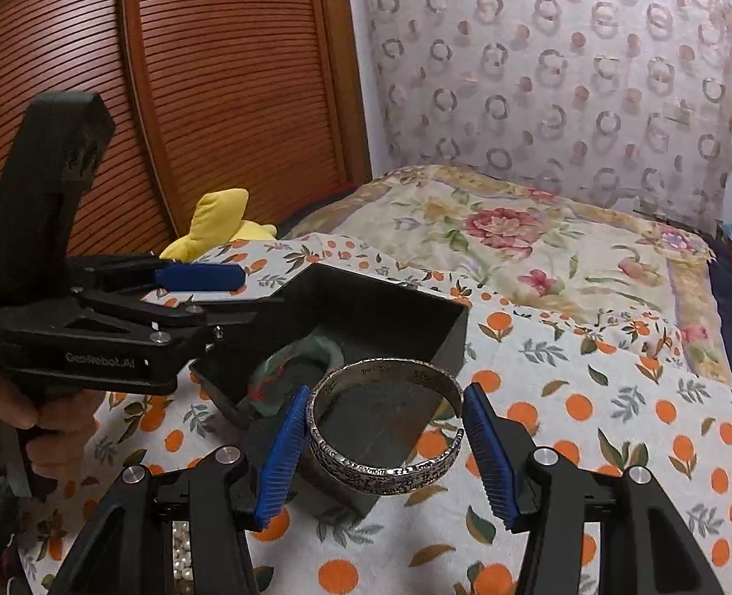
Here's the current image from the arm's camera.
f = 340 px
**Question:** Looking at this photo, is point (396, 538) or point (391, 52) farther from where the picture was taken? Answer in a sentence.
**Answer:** Between point (396, 538) and point (391, 52), the greater distance from the camera belongs to point (391, 52).

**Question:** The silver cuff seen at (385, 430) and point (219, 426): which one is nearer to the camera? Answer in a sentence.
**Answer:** Looking at the silver cuff seen at (385, 430) and point (219, 426), the camera sits closer to the silver cuff seen at (385, 430).

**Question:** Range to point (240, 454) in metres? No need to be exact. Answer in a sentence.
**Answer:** From the lens, point (240, 454) is about 0.08 m away.

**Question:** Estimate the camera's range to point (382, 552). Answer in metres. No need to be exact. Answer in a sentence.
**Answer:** Point (382, 552) has a depth from the camera of 0.14 m.

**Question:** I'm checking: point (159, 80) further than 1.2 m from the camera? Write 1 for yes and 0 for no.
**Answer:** 0

